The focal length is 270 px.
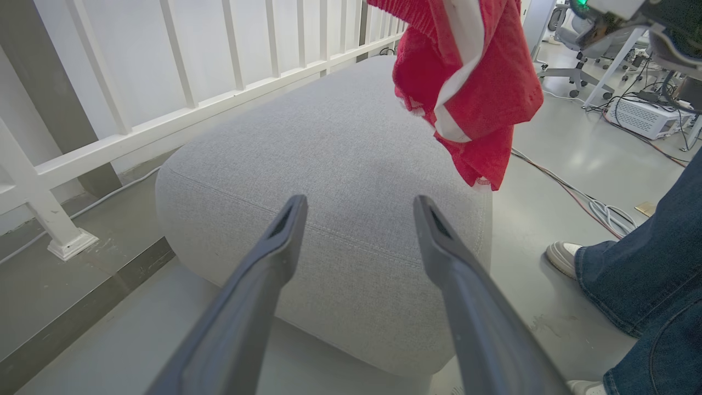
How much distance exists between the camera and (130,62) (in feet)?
2.547

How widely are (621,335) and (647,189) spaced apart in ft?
3.086

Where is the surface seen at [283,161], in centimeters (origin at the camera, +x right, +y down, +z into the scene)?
(-10.2, -4.2, 40.9)

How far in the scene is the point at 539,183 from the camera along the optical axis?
1.088 meters

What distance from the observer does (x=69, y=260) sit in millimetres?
538

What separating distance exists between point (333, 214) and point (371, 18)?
6.140 ft

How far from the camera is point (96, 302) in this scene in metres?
0.503

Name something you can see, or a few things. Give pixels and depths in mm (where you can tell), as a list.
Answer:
- grey upholstery (329,137): 459 mm
- clothing (482,72)

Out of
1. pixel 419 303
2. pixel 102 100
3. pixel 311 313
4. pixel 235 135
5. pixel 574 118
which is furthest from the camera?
pixel 574 118

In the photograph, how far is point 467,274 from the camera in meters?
0.072

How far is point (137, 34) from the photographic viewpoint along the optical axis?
2.515 feet

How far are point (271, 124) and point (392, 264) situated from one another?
33.3 centimetres

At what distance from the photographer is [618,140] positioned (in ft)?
5.092

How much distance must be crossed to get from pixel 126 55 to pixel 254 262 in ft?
3.347

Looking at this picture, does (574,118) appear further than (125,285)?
Yes

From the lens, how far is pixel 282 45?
1117 mm

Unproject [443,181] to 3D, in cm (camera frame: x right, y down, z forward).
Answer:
(13.8, -1.0, 39.5)

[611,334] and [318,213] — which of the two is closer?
[318,213]
